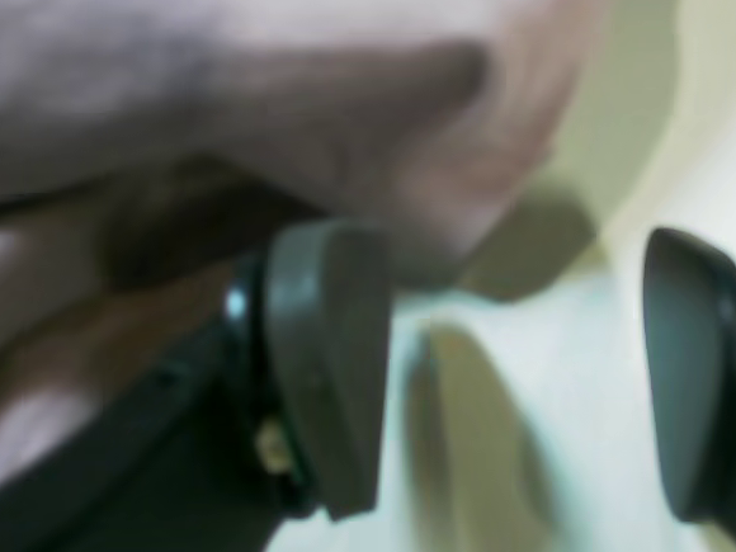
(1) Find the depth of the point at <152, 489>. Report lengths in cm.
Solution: Roughly 7.3 centimeters
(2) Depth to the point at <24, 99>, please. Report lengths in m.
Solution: Roughly 0.118 meters
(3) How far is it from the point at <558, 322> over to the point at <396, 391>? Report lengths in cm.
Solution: Roughly 3.4 centimeters
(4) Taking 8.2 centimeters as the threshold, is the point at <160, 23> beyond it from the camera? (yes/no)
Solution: Yes
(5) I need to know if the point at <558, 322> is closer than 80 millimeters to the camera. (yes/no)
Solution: No
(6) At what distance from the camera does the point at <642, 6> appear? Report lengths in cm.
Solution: Roughly 13.6 centimeters
